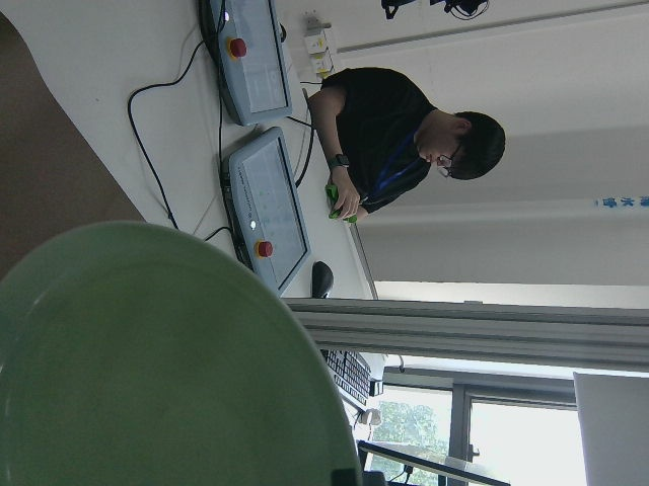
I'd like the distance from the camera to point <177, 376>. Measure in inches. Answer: 8.0 in
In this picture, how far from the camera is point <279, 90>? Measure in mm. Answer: 948 mm
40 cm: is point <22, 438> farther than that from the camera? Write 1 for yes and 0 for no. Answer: 0
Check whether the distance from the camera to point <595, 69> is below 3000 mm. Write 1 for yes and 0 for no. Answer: 1
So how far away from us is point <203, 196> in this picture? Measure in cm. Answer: 76.1 cm
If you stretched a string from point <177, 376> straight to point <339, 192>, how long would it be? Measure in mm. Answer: 1116 mm
